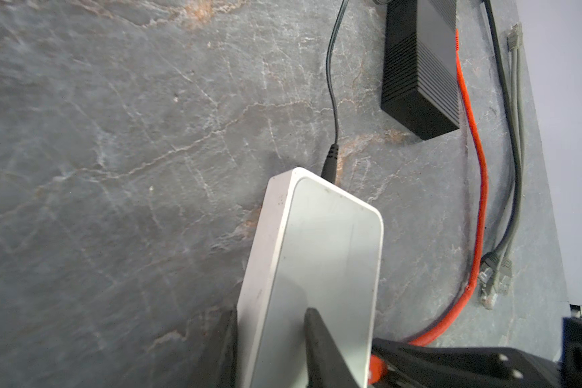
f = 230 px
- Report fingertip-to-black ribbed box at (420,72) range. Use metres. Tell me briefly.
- It's 0.190 meters.
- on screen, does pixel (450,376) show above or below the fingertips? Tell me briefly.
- Pixel (450,376) appears below the fingertips in the photo.
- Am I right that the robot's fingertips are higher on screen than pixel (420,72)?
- No.
